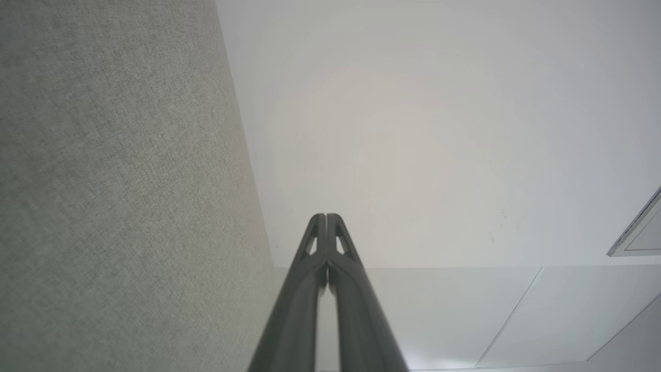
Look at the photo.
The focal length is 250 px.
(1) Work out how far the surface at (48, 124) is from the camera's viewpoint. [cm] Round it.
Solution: 11
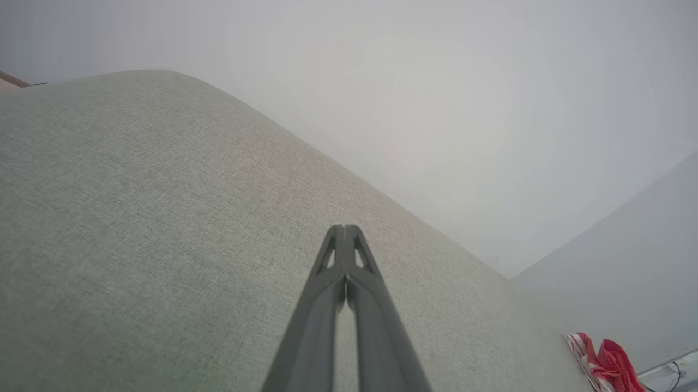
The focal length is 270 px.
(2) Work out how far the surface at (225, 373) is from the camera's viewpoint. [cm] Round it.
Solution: 15
